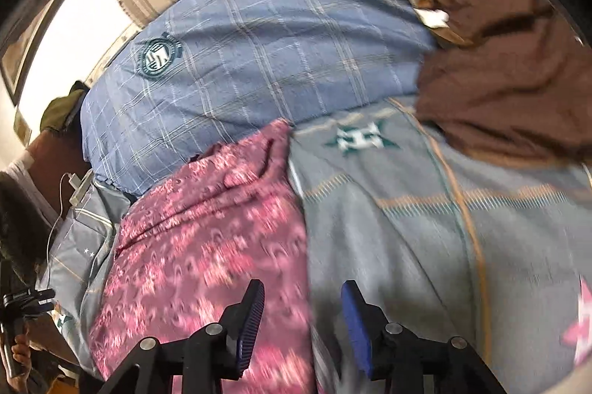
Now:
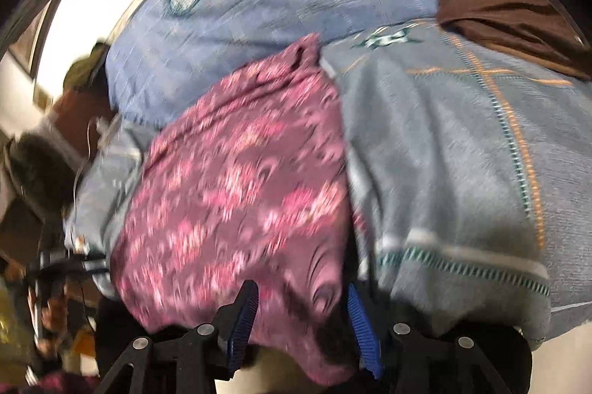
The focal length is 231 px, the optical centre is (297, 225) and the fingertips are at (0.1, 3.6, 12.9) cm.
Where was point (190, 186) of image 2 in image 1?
[164, 303]
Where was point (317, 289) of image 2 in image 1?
out of view
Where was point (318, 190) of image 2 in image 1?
[287, 356]
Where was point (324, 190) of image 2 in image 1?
[292, 358]
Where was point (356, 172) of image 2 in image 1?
[321, 350]
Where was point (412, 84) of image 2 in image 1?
[383, 227]
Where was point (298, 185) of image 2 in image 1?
[268, 338]
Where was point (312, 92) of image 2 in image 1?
[280, 221]
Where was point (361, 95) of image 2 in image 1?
[329, 240]
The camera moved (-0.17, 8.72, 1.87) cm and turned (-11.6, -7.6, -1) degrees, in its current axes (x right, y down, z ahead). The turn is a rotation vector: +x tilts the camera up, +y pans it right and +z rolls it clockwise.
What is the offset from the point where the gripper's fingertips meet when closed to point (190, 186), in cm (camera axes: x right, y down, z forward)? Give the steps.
Match in image 1: (164, 303)
Lens distortion: too large to triangulate
Estimated depth ≈ 26.3 cm
Right of the camera ≈ -13.3 cm
Down from the camera ≈ -4.9 cm
From the fingertips = (right, down, depth) - fingertips = (-13.3, -4.9, 26.3) - (0.1, 3.6, 12.9) = (-13.4, -8.5, 13.4) cm
Between the fingers? no
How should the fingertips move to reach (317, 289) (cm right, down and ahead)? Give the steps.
Match in image 1: out of view, so can't triangulate
Estimated depth ≈ 11.3 cm
Right of the camera = (x - centre x) * depth / focal length = (317 - 297) * 11.3 / 231 = 1.0 cm
Down from the camera = (y - centre y) * depth / focal length = (289 - 225) * 11.3 / 231 = 3.1 cm
From the fingertips = (right, down, depth) - fingertips = (1.0, 3.1, 11.3) - (0.1, 3.6, 12.9) = (0.9, -0.5, -1.6) cm
Between the fingers? yes
